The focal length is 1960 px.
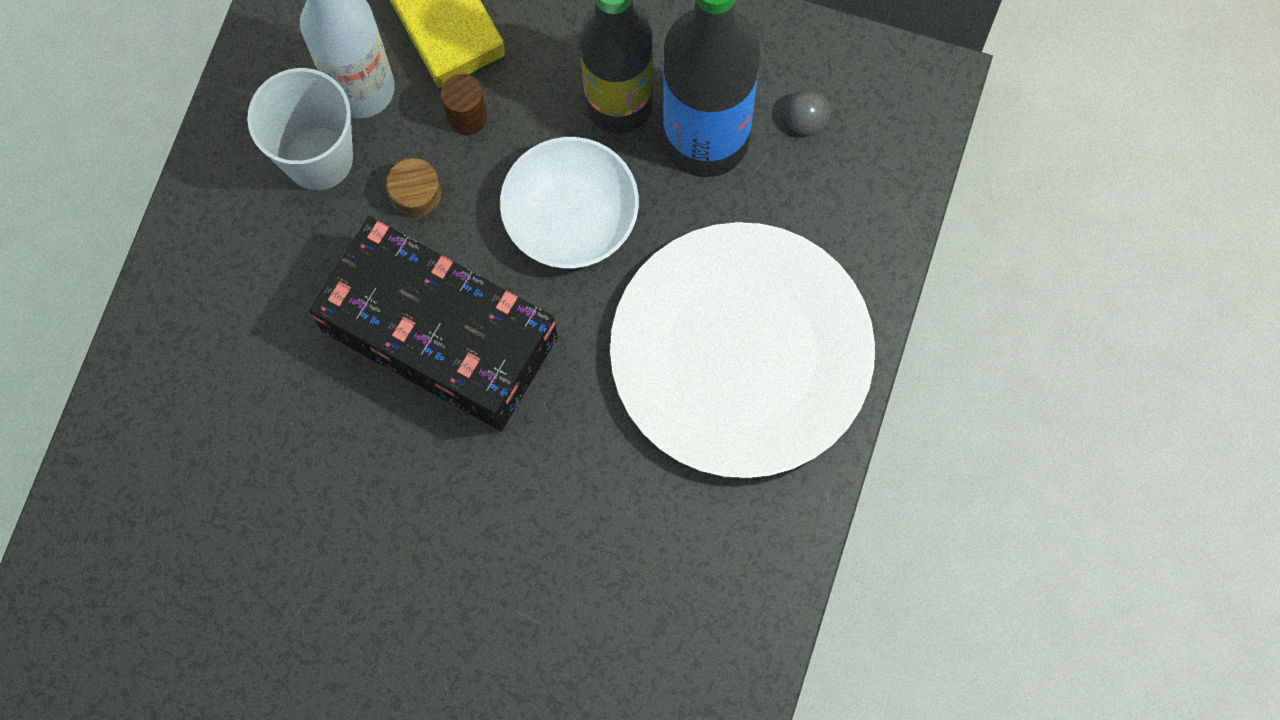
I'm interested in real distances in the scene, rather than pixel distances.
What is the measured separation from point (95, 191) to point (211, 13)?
0.273 meters

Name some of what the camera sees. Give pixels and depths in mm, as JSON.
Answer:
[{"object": "ball", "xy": [807, 111], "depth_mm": 1688}, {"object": "bottle", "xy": [709, 88], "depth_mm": 1529}]

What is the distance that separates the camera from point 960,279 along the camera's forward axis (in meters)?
2.389

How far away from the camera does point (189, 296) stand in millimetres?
1691

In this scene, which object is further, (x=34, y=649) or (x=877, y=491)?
(x=877, y=491)

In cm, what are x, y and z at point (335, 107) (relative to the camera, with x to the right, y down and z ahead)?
(-26.1, -21.6, 167.6)

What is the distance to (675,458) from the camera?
1.627 metres

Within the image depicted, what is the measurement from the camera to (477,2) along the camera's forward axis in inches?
67.77

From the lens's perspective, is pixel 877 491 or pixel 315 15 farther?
pixel 877 491

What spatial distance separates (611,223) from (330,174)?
9.62 inches

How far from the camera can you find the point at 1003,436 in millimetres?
2338

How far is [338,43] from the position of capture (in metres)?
1.588

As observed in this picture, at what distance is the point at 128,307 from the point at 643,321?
44.5cm

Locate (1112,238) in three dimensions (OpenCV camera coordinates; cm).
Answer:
(57.9, -14.9, 240.1)

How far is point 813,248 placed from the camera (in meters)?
1.673

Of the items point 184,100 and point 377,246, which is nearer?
point 377,246

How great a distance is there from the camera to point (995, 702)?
7.407 feet

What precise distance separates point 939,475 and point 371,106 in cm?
92.4
